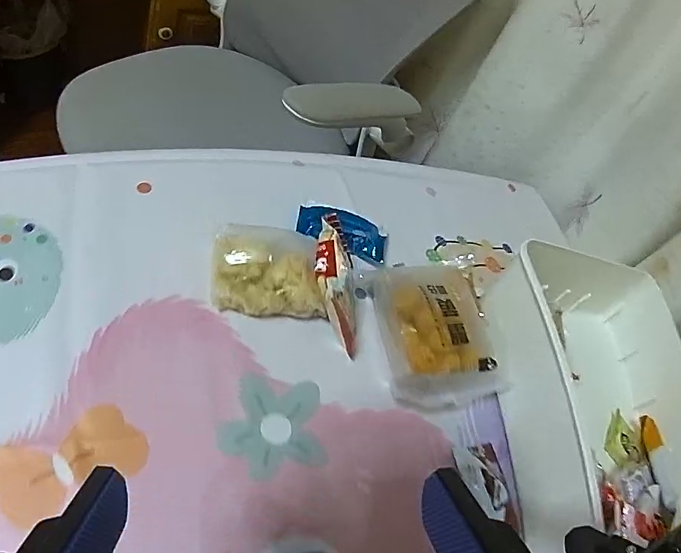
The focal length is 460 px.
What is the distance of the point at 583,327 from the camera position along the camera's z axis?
474 millimetres

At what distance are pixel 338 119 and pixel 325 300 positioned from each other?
10.34 inches

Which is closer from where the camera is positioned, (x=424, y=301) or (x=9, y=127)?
(x=424, y=301)

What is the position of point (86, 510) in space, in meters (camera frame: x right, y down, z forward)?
(-0.054, 0.049, 0.079)

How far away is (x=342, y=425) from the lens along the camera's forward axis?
0.305m

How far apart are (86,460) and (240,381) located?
11.4cm

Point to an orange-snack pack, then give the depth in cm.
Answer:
(438,325), 32.8 cm

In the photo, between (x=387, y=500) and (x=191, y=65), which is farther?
(x=191, y=65)

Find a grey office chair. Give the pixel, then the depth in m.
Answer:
[272,47], 0.828 m

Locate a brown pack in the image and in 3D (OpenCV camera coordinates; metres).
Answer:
[486, 482], at (0.110, 0.143, 0.300)

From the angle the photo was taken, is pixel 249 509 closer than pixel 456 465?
Yes

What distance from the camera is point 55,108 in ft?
4.170

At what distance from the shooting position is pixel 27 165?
1.086ft

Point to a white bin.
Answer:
(640, 363)

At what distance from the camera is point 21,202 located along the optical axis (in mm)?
309

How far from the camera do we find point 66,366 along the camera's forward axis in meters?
0.255

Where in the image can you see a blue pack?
[347,224]

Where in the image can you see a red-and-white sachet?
(335,287)

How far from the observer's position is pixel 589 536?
0.173 meters

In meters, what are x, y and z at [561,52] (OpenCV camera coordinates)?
(0.289, -0.295, 0.495)

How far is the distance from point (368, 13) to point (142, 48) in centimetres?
80.7

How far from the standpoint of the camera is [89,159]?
0.357m

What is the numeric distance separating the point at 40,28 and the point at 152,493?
1.388m
